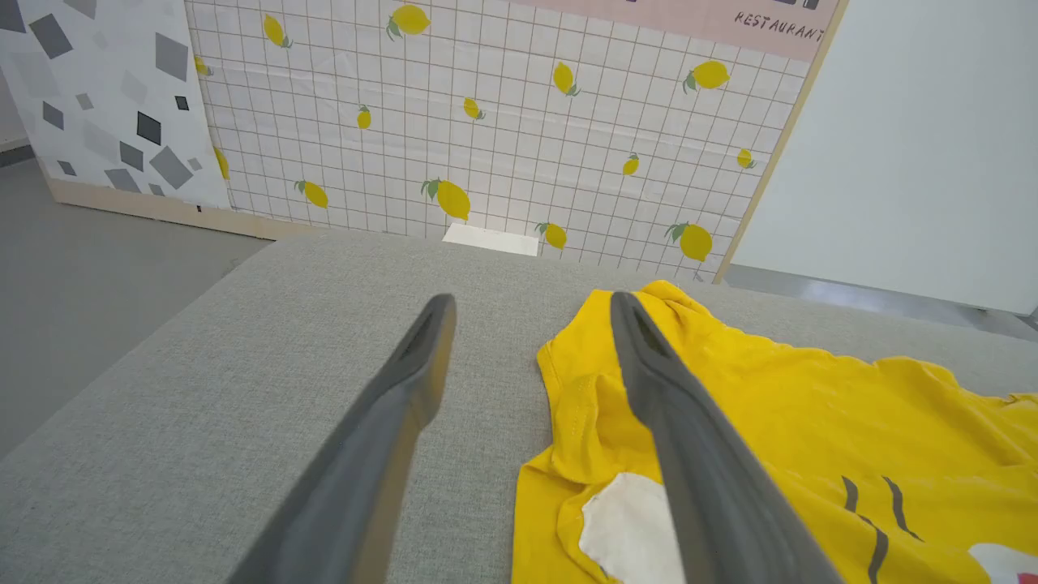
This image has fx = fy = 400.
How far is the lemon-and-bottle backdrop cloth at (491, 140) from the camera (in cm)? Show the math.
True span ≈ 125.2 cm
Endpoints: (213, 140), (778, 140)
Span in pixels = 778 − 213 = 565 px
Depth = focal length × true span ÷ span in pixels = 400 × 125.2 ÷ 565 = 88.6 cm
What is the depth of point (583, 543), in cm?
18.6
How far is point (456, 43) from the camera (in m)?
0.756
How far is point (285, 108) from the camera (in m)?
0.850
